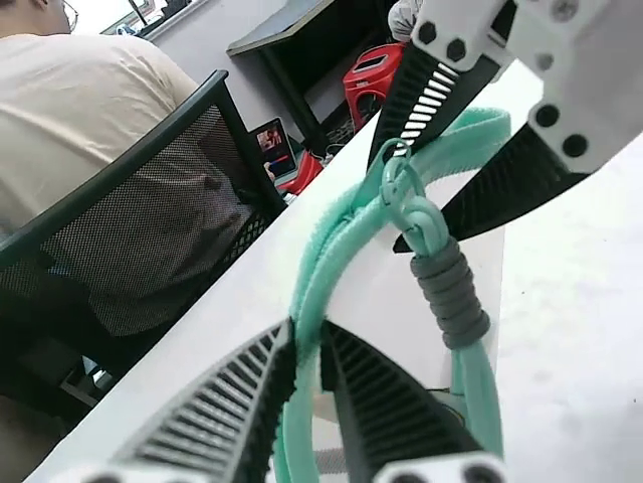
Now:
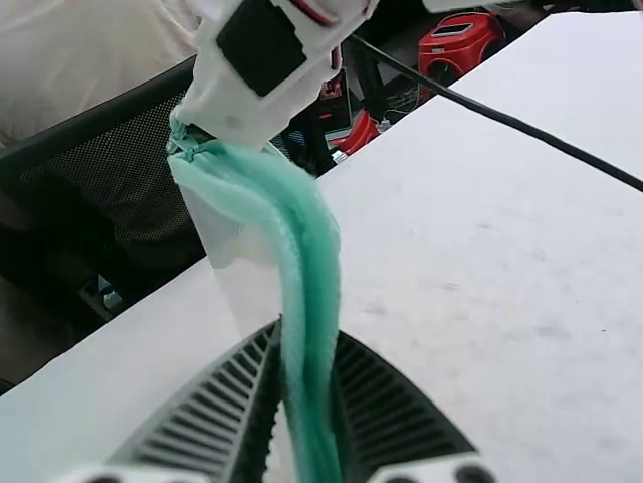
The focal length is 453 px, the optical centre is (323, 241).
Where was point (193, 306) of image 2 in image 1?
[185, 358]
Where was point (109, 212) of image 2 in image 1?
[86, 294]
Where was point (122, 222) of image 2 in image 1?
[101, 301]
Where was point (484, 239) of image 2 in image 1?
hidden
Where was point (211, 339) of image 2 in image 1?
hidden
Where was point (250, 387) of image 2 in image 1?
on the gripper
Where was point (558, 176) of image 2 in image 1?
hidden
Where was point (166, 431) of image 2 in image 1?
on the gripper
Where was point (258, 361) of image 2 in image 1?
on the gripper
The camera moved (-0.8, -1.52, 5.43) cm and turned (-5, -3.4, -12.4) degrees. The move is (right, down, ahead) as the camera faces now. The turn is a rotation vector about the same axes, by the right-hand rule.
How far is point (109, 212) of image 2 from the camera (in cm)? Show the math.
In image 1: (86, 294)
Lens distortion: small
Without the rotation = (86, 294) rotated by (5, 3.4, 12.4) degrees = (118, 206)
Disparity in x = 118 − 109 = 9 px, too small to triangulate
Depth by eye ≈ 75.8 cm
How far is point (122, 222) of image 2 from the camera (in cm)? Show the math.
In image 1: (101, 301)
Lens distortion: small
Without the rotation = (101, 301) rotated by (5, 3.4, 12.4) degrees = (131, 216)
Disparity in x = 131 − 122 = 9 px, too small to triangulate
Depth by eye ≈ 77.8 cm
